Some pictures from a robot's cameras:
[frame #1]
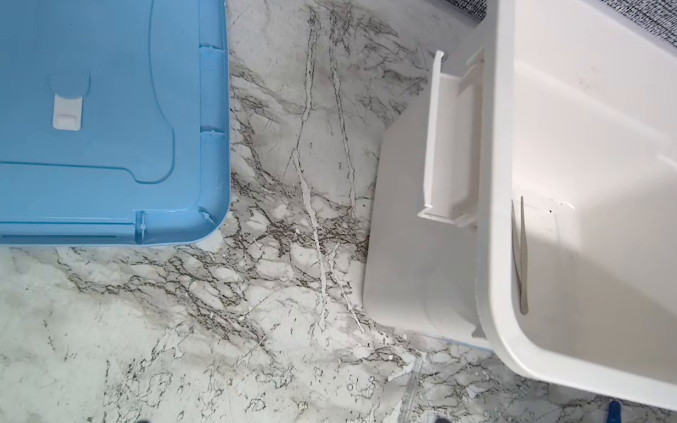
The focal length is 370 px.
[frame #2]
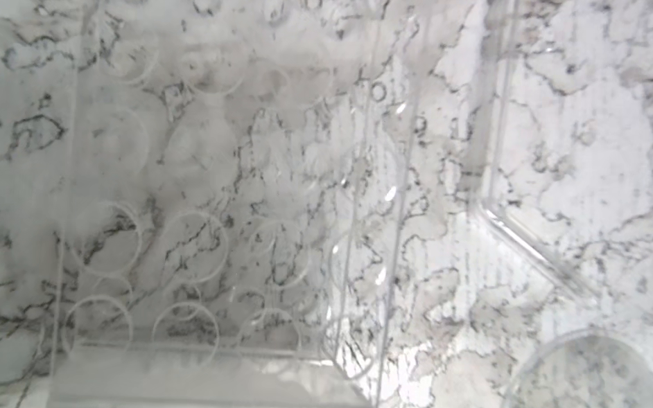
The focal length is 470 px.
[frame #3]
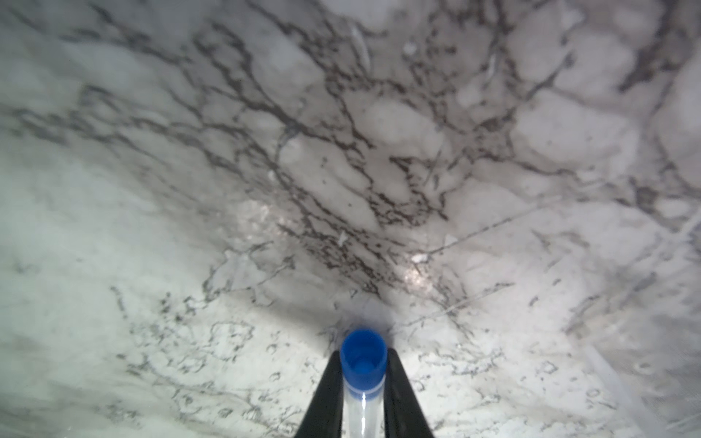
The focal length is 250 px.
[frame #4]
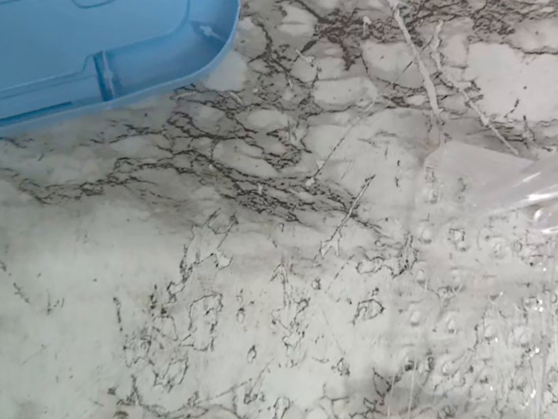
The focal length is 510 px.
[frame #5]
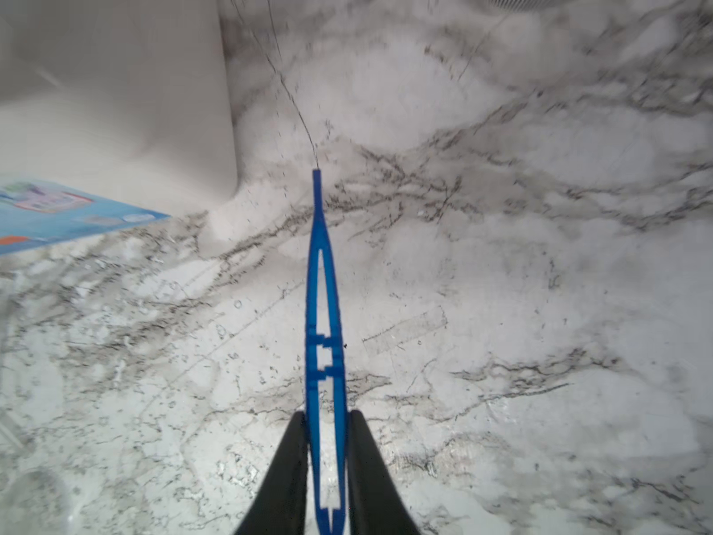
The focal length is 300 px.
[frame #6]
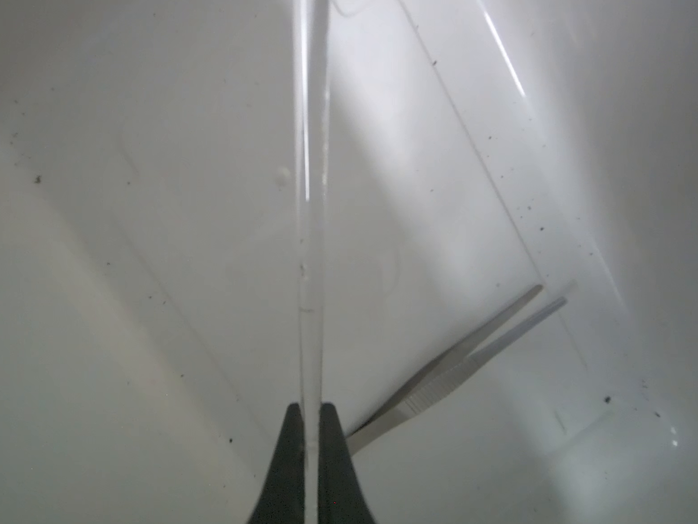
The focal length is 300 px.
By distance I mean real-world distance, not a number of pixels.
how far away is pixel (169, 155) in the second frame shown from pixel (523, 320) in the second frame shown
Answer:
Approximately 4.9 inches.
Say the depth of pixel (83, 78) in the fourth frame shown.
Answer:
Approximately 9.5 inches.
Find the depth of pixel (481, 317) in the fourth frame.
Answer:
Approximately 9.6 inches.
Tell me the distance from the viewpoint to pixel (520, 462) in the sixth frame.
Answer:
Approximately 6.0 inches.
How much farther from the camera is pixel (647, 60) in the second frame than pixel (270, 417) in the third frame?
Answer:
2.1 inches.
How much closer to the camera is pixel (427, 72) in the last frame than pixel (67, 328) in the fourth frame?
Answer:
4.8 inches.
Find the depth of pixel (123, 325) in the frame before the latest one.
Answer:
Approximately 8.5 inches.
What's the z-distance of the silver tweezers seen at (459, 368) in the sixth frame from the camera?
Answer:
Approximately 5.5 inches.
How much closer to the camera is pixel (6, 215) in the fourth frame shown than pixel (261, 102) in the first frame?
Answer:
4.1 inches.
